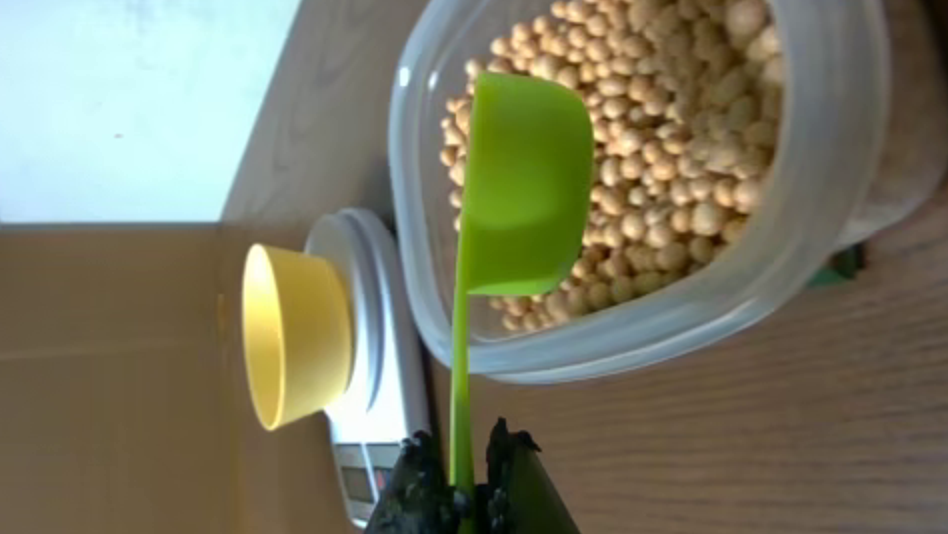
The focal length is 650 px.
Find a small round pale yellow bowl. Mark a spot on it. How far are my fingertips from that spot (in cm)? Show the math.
Where the fingertips would meet: pixel (446, 504), depth ~ 9.5 cm
Small round pale yellow bowl: pixel (297, 323), depth ~ 37.3 cm
Forward = object depth - fingertip depth = 37.3 - 9.5 = 27.8 cm
Right of the fingertips ~ -8.6 cm
Down from the fingertips ~ -0.2 cm
Total distance = sqrt(forward**2 + right**2 + down**2) = sqrt(27.8**2 + (-8.6)**2 + (-0.2)**2) = 29.1 cm
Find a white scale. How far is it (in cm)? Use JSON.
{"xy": [377, 413], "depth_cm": 41.0}
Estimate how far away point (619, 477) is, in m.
0.24
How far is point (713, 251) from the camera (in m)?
0.14
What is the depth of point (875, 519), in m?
0.16
